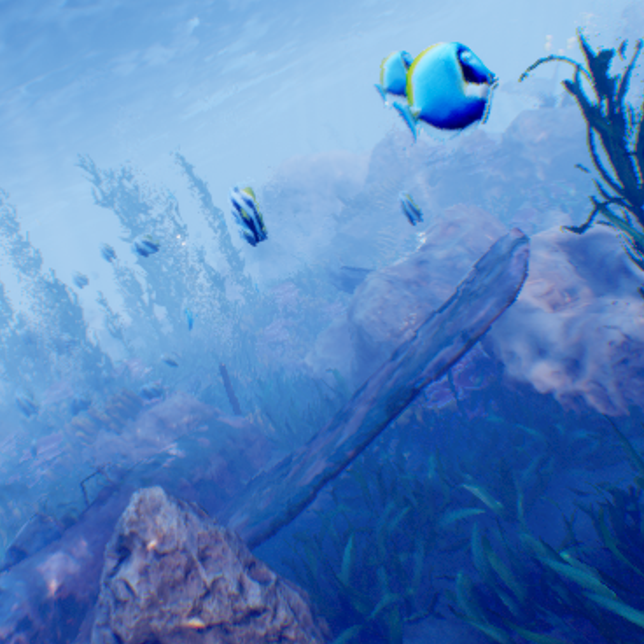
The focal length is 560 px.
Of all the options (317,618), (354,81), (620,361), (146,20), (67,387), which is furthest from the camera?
(354,81)

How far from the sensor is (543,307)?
337 inches

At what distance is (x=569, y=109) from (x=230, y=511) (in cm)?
1532

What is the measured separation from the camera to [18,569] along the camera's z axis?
6163mm

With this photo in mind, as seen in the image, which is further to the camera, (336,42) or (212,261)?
(212,261)

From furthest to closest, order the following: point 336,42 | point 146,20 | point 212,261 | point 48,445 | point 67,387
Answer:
point 212,261, point 336,42, point 146,20, point 67,387, point 48,445

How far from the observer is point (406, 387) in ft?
21.2

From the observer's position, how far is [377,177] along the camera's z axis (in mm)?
22028

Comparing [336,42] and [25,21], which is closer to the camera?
[25,21]

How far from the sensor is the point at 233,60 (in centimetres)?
3191

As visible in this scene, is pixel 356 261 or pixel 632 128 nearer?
pixel 632 128

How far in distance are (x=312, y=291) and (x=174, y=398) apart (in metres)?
7.74

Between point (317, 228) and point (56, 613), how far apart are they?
24952mm

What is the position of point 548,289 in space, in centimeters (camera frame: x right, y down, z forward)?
(318, -53, 863)

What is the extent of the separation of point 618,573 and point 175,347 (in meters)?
17.4

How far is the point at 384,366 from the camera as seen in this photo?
8134mm

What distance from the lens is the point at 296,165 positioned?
3088 centimetres

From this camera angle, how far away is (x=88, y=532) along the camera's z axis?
274 inches

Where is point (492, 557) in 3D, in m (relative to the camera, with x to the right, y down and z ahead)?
(1.39, 1.95, 5.34)

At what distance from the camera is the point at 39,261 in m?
19.2

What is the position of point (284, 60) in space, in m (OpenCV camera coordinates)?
(-2.75, -18.98, 38.47)

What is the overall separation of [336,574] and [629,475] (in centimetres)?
330

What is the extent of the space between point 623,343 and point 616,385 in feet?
1.68
